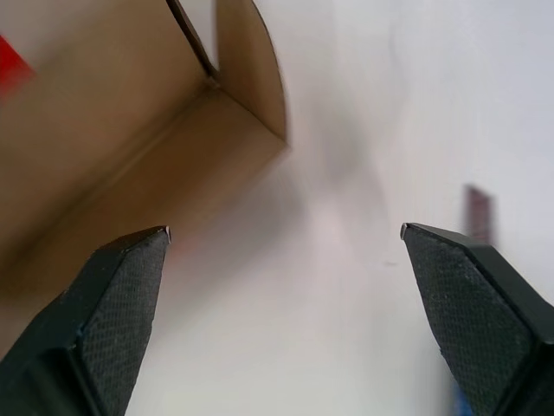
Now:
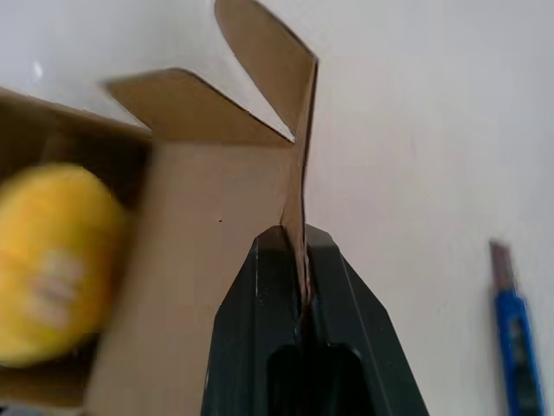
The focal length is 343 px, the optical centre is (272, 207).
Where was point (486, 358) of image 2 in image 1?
[439, 367]
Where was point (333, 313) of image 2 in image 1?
on the gripper
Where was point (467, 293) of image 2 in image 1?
hidden
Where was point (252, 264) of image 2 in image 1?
on the gripper
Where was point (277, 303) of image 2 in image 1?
on the gripper
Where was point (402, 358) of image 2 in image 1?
on the gripper
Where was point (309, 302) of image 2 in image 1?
on the gripper
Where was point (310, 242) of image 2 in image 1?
on the gripper
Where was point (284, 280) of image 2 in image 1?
on the gripper
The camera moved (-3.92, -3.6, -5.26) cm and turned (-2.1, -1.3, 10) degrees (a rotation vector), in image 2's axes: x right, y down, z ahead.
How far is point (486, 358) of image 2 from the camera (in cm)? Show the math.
In image 1: (439, 367)
Lens distortion: small
Without the rotation = (439, 367) rotated by (2.1, 1.3, -10) degrees = (470, 322)
Shift in y = 322 − 358 = -36 px
Pixels from centre = 322 − 207 = 115 px
Depth = (focal length × move down − pixels from centre × move ahead) / shift = (343 × (-3.6) − 115 × (-5.26)) / (-36) = (-1234.8 − (-604.9)) / (-36) = -629.9 / (-36) = 17.5 cm
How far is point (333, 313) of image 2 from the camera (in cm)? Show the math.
In image 1: it moves with the camera, so can't triangulate
Depth by eye ≈ 6.0 cm
